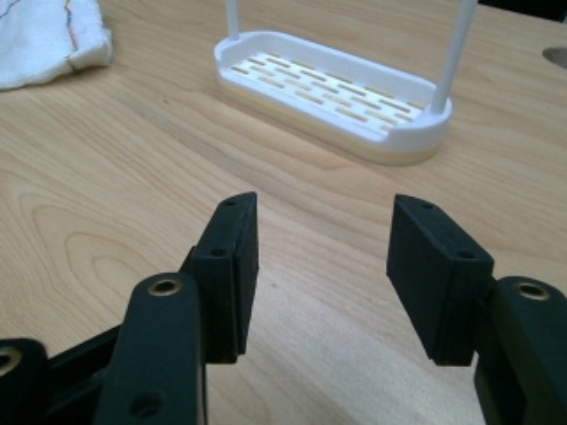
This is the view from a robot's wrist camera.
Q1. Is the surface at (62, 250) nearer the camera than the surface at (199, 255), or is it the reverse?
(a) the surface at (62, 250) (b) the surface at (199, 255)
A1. (b)

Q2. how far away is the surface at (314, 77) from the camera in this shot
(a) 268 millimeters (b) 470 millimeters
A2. (a)

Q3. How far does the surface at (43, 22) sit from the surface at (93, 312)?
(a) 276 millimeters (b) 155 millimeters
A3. (a)

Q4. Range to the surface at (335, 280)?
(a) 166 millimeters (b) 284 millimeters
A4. (a)

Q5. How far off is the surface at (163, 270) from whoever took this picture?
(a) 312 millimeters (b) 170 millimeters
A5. (b)

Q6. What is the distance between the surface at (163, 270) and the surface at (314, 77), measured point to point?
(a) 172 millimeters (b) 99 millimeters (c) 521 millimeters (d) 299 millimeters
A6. (a)

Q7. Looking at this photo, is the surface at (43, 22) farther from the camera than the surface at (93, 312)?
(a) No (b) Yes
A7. (b)

